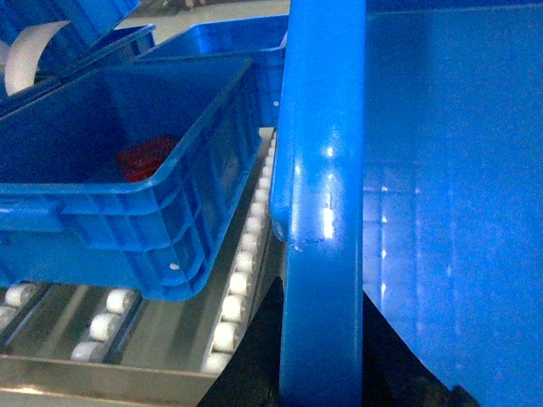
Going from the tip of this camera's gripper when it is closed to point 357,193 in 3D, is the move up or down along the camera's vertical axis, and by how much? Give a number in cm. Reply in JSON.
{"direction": "up", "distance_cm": 2.6}

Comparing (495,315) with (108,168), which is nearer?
(495,315)

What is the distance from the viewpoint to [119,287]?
414 mm

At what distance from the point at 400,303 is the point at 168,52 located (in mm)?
848

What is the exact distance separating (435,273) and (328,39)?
181 millimetres

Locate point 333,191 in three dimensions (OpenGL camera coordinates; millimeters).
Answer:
(11, 4, -71)

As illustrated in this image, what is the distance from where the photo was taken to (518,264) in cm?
21.4

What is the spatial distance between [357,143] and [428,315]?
0.561ft

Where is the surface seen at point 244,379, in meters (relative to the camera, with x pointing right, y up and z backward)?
(-0.007, -0.032, -0.066)

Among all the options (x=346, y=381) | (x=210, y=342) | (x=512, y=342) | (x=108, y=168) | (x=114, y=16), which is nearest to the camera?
(x=346, y=381)

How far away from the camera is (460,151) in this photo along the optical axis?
0.238 meters

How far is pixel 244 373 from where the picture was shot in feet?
0.221

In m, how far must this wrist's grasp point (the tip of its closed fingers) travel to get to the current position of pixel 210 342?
0.314

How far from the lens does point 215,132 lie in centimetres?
44.4

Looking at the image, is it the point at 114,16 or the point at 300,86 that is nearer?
the point at 300,86

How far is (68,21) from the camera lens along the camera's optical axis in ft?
2.224

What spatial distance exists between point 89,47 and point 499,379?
942mm

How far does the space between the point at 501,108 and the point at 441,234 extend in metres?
0.105

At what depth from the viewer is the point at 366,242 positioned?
23.8 centimetres

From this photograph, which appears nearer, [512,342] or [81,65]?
[512,342]

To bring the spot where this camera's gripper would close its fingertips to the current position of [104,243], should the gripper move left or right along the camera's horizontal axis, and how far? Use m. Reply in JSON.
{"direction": "left", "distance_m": 0.190}

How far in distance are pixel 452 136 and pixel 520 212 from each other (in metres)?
0.066

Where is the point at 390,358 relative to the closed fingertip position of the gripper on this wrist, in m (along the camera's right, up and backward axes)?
(0.014, -0.007, 0.030)

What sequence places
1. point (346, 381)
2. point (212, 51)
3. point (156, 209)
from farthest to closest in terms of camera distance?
1. point (212, 51)
2. point (156, 209)
3. point (346, 381)

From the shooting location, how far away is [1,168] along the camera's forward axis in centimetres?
48.3

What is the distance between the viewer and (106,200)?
31.0 cm

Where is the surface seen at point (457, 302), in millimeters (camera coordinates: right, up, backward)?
(108, -55, -210)
